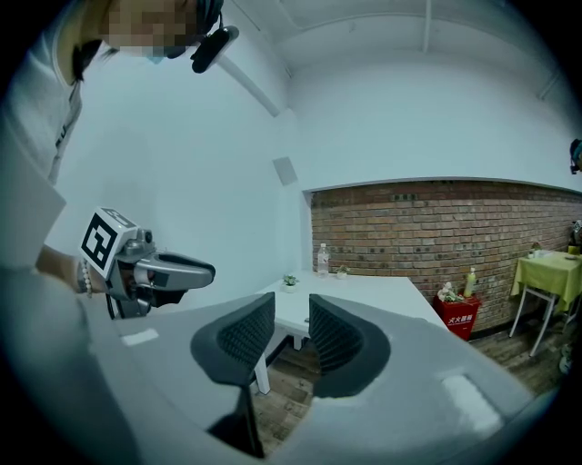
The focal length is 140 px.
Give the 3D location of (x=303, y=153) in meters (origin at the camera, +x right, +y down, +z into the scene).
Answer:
(0.116, -0.651, 1.098)

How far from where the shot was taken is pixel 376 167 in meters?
0.841

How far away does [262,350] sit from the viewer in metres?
0.082

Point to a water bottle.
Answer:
(322,259)

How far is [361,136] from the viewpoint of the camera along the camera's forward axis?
88.1 centimetres

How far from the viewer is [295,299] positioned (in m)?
0.595

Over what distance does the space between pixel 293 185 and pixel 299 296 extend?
820 mm

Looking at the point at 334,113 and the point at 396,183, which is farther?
the point at 334,113

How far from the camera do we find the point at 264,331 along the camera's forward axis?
0.090 metres

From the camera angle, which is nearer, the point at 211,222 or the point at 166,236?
the point at 166,236

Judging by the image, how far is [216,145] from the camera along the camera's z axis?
600mm

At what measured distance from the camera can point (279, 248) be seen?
1.027 meters

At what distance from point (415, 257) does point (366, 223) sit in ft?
1.510

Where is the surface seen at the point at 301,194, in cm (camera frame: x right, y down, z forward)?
(9.6, -28.4, 111.2)

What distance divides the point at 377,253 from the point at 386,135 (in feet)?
2.999

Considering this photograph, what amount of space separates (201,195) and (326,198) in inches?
37.40

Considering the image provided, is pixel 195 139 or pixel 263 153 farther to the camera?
pixel 263 153

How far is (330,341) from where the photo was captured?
0.241 feet
